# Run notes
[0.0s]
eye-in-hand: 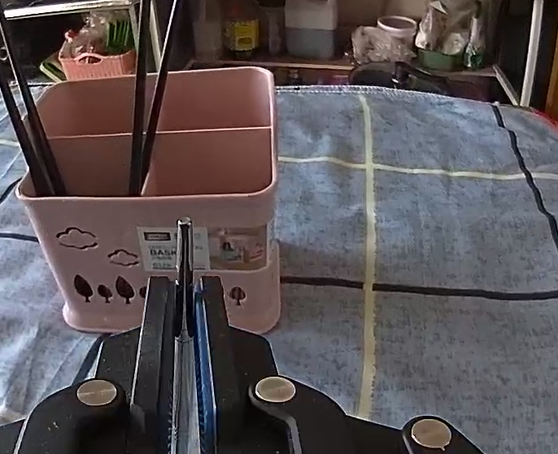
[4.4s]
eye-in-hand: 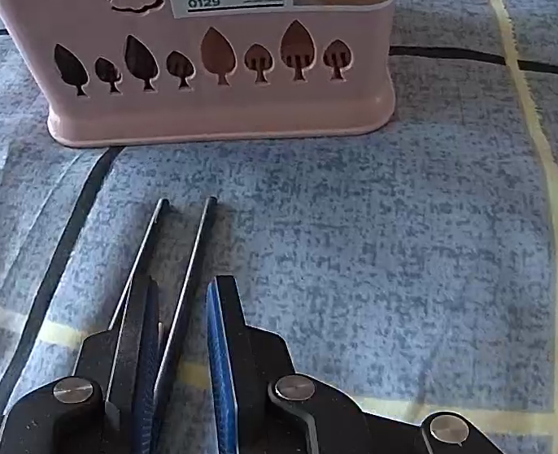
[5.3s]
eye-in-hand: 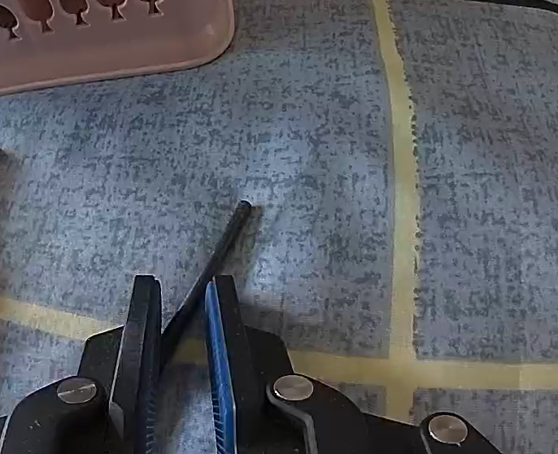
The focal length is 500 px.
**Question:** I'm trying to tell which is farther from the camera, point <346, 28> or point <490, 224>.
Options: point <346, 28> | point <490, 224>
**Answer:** point <346, 28>

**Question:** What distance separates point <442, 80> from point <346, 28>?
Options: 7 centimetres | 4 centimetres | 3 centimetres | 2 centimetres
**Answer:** 4 centimetres

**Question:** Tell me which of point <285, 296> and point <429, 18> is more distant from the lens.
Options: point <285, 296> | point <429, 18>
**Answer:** point <429, 18>

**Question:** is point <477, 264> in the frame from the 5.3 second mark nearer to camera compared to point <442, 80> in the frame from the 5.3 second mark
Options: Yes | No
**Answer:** Yes

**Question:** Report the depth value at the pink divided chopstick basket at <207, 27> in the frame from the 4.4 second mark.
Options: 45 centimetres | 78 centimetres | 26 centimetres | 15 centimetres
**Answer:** 15 centimetres

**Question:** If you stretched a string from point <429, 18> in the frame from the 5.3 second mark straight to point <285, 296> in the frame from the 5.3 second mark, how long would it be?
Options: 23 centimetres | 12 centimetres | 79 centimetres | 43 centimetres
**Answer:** 12 centimetres

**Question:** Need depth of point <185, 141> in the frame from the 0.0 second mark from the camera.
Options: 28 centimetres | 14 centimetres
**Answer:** 28 centimetres

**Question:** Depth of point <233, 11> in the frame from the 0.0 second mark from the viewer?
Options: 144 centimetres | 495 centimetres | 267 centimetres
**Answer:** 144 centimetres

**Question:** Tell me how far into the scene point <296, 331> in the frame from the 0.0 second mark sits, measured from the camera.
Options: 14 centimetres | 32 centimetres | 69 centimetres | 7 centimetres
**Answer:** 32 centimetres

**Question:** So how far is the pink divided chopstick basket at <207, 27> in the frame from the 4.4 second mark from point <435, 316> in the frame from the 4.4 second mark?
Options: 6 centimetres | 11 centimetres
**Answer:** 11 centimetres

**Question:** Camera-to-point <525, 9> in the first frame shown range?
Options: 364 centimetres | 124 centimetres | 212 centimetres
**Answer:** 124 centimetres

